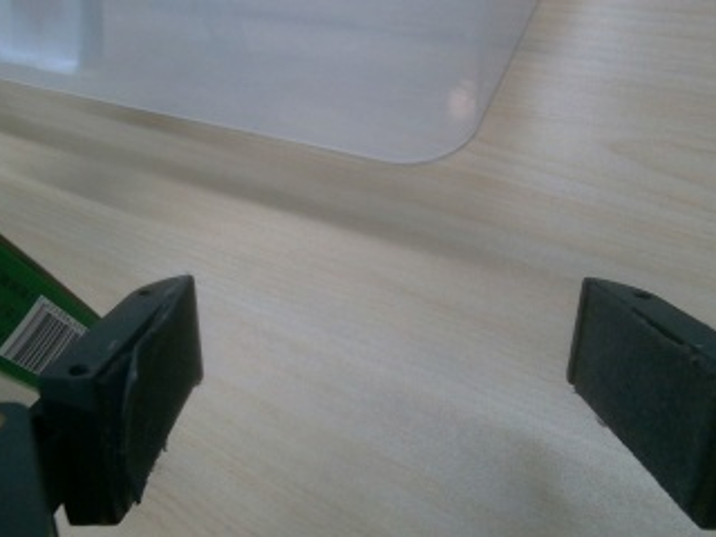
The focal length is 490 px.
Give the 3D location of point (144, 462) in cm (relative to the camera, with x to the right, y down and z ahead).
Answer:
(-3.2, 2.9, 7.1)

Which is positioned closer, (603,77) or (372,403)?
(372,403)

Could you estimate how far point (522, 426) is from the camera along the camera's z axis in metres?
0.133

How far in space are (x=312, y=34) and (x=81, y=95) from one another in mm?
128

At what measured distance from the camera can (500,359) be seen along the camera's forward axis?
144mm

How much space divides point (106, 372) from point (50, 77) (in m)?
0.278

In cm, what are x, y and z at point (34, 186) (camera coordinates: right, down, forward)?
(-14.9, -3.8, 21.7)

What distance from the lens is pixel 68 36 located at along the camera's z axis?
0.162 metres

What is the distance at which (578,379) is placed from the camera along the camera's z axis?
98mm

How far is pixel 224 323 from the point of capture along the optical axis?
163mm

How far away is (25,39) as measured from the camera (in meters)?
0.171

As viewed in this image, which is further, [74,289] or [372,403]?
[74,289]

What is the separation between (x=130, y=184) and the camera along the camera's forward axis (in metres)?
0.208

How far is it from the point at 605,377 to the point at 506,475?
5.0 cm

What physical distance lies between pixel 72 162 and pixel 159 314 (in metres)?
0.184

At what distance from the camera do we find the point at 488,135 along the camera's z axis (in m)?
0.196

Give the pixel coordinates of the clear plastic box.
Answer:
(291,68)

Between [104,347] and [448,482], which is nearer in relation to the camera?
[104,347]
